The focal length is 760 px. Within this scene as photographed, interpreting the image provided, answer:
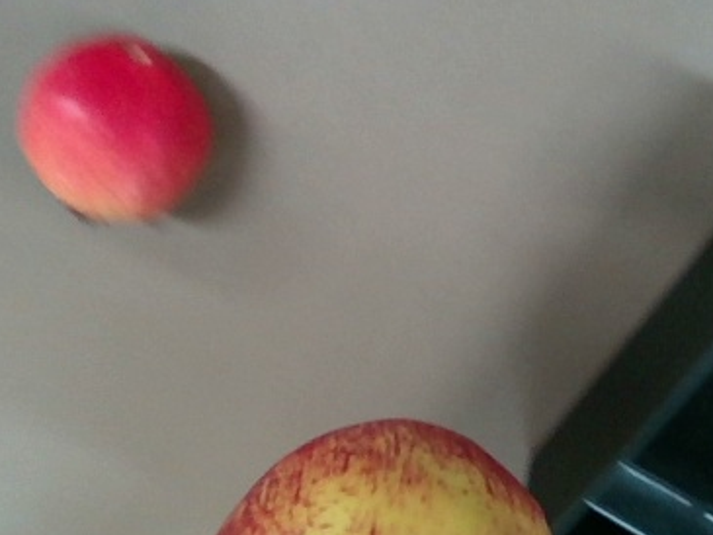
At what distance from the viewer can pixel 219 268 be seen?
40.9 centimetres

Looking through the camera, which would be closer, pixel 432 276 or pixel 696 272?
pixel 696 272

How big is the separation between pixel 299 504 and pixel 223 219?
0.911 ft

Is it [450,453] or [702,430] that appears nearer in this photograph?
[450,453]

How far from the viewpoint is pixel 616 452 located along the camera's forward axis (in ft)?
0.94

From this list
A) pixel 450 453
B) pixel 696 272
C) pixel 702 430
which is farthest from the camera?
pixel 702 430

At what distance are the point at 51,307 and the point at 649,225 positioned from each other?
0.32 m

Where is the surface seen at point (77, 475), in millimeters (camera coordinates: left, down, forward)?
(171, 128, 474)

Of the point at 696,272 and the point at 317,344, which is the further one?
the point at 317,344

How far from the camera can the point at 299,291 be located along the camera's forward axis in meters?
0.40

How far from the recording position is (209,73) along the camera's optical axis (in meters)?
0.38

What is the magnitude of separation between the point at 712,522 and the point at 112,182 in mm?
350

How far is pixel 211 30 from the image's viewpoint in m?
0.37

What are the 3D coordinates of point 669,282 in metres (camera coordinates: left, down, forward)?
(-0.153, 0.007, 0.359)

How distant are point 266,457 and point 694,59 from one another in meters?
0.31

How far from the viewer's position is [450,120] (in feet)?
1.18

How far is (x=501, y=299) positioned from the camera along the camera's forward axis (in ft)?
1.25

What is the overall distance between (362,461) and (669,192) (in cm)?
26.2

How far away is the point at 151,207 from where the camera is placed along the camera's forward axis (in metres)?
0.34

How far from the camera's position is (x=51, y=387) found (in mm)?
457

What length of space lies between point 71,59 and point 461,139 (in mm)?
172

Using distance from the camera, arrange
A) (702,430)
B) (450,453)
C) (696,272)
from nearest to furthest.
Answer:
1. (450,453)
2. (696,272)
3. (702,430)

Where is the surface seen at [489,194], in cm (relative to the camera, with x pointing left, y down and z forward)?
(-6.5, -3.5, 36.5)
